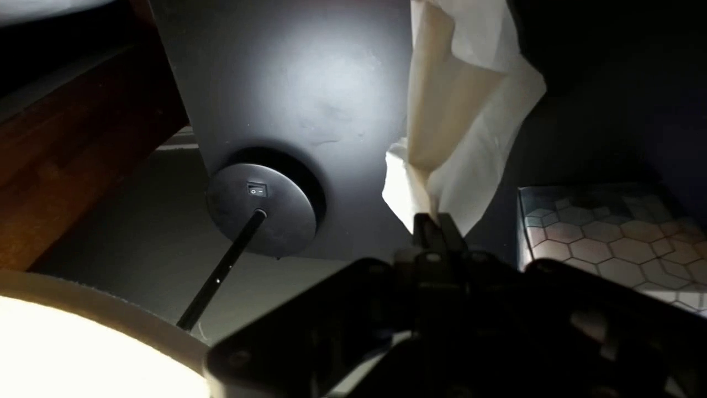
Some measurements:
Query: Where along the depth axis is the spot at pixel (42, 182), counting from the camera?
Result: about 15.5 in
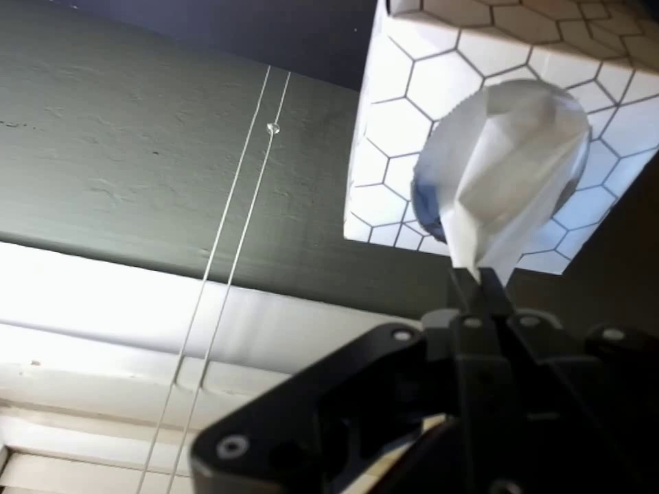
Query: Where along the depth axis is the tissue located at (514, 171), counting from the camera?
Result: about 6.9 in
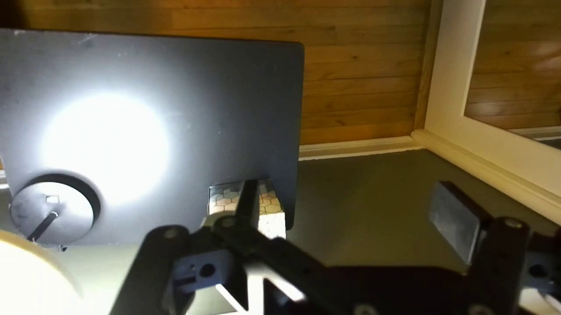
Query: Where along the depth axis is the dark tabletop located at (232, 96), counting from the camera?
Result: about 21.1 in
